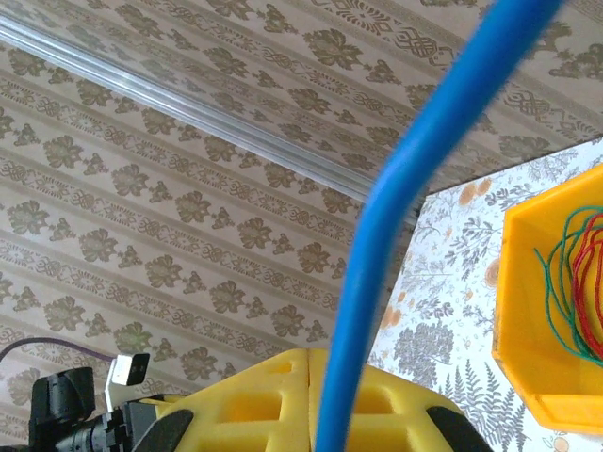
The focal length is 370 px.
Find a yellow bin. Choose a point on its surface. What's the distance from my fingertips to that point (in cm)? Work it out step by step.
Where the fingertips would meet: at (308, 365), depth ≈ 9.3 cm
Yellow bin: at (523, 311), depth ≈ 30.7 cm
Forward = object depth − fingertip depth = 30.7 − 9.3 = 21.4 cm
Right of the fingertips ≈ 18.4 cm
Down from the fingertips ≈ 3.6 cm
Total distance = √(forward² + right² + down²) = √(21.4² + 18.4² + 3.6²) = 28.5 cm
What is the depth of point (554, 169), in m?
0.427
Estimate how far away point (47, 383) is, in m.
0.488
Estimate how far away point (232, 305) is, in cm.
74.9
